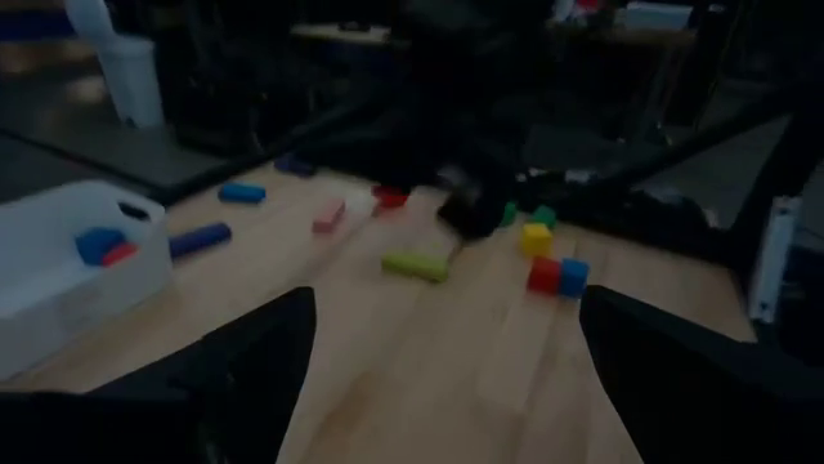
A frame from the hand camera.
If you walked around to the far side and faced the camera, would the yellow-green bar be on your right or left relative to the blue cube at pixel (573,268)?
Right.
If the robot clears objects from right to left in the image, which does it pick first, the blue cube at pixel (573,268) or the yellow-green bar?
The blue cube.
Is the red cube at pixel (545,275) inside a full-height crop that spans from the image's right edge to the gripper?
Yes.
